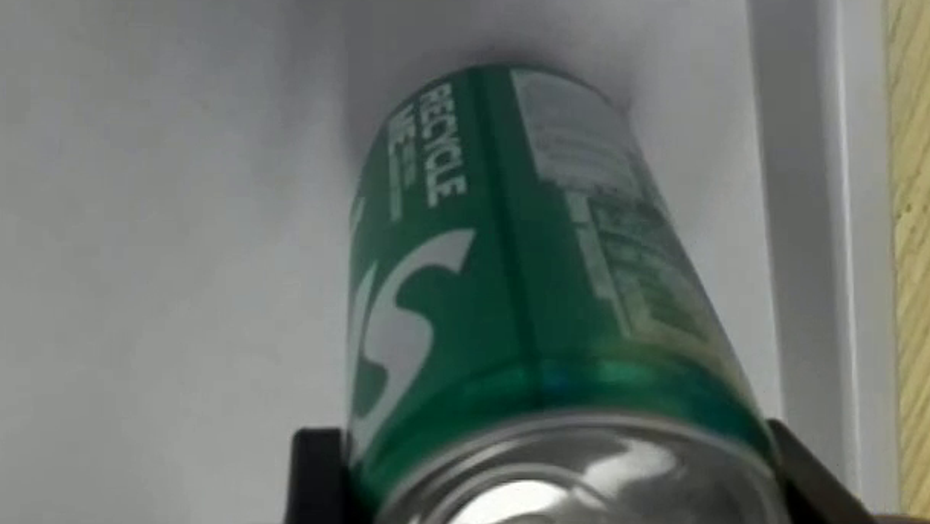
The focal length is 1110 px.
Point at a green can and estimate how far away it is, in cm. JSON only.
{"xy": [564, 477], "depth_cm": 13.6}
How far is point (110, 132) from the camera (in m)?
0.231
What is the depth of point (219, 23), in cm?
22.0
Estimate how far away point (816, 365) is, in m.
0.247
